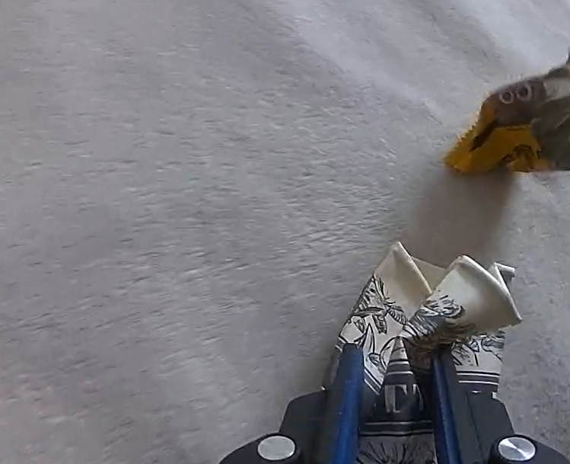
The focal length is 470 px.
Prompt: Report the depth value at pixel <74, 407>. I need it in inches. No need to be exact. Just the number.
Response: 5

Prompt: What's the straight distance from pixel <74, 407> over to pixel <295, 449>? I need it in inches. No need to be exact. Just the number.
Response: 4

Prompt: In this picture, how far from the camera is pixel <414, 112>? I need it in inches. No need to be exact. Just the number.
Response: 8

Prompt: between pixel <388, 17> and pixel <558, 318> which is further from camera
Response: pixel <388, 17>

Prompt: Farther one, pixel <499, 47> or pixel <237, 233>?
Response: pixel <499, 47>

Prompt: Could you check if pixel <295, 449> is closer to the camera than 2 inches?
Response: no

Prompt: Say how far pixel <499, 47> is from pixel <414, 112>. I need it in inches. No need to be exact. Just the number.
Response: 3

